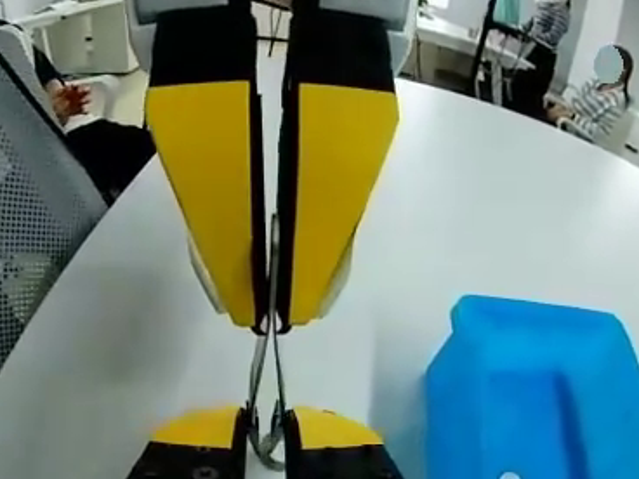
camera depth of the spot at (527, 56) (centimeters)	174.3
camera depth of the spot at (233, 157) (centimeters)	6.3
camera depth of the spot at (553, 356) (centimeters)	17.6
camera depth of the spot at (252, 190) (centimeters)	6.3
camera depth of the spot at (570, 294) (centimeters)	24.8
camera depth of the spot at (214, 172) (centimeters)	6.2
